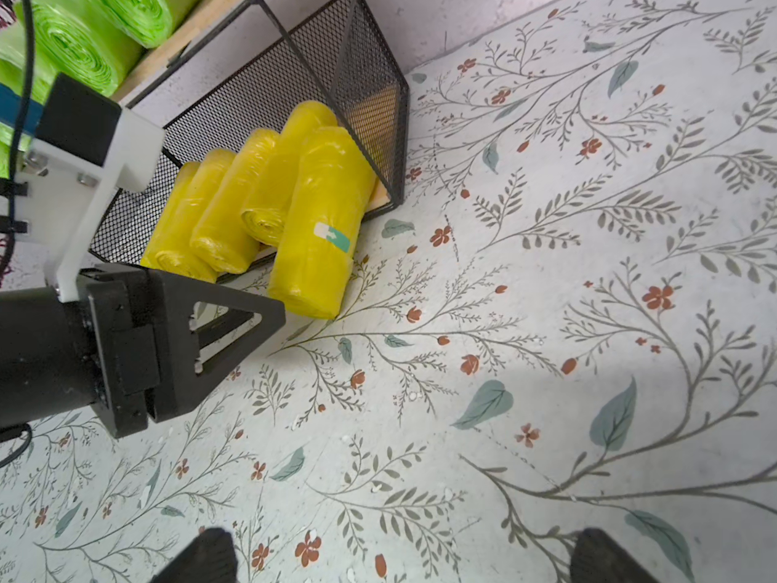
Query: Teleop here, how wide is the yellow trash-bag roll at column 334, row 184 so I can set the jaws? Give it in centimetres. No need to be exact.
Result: 5 centimetres
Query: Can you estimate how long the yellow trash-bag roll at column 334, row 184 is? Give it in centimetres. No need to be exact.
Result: 14 centimetres
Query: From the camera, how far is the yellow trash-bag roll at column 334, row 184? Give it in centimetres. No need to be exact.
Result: 31 centimetres
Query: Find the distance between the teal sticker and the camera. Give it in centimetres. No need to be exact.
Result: 30 centimetres
